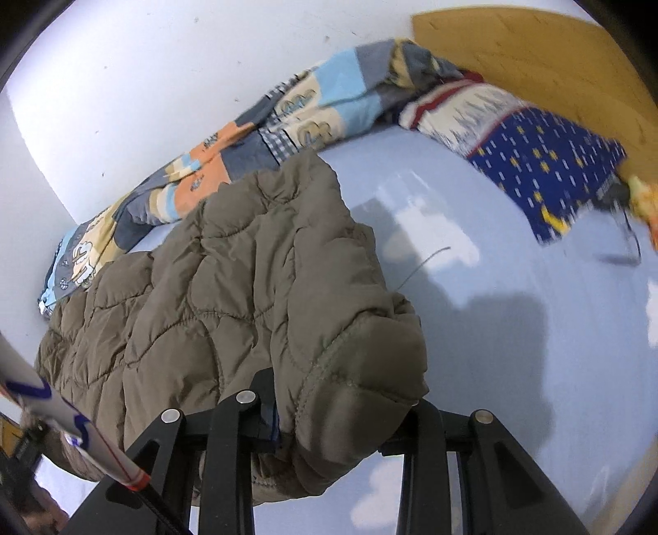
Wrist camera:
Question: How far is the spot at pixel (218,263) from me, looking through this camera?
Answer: approximately 0.180 m

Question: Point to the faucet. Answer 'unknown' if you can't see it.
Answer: unknown

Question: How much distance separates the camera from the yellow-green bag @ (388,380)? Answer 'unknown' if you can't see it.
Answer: unknown

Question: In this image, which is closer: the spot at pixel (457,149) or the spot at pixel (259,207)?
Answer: the spot at pixel (259,207)

